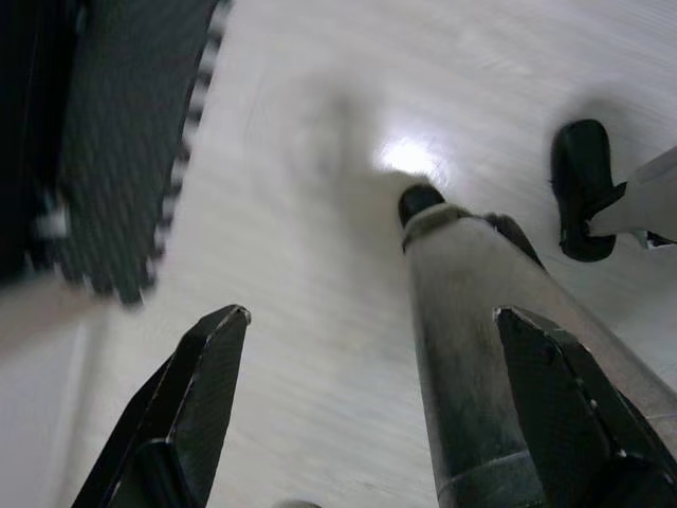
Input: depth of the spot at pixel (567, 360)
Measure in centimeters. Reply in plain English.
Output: Estimated at 8.2 cm.
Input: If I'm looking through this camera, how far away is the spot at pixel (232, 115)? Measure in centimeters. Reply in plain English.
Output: The spot at pixel (232, 115) sits about 57.8 cm away.
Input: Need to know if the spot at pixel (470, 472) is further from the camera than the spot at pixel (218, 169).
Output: no
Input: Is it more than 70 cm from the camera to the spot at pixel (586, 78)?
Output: no
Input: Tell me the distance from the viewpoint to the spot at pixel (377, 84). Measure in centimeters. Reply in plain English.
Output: 55.6 cm from the camera.
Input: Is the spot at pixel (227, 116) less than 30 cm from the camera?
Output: no
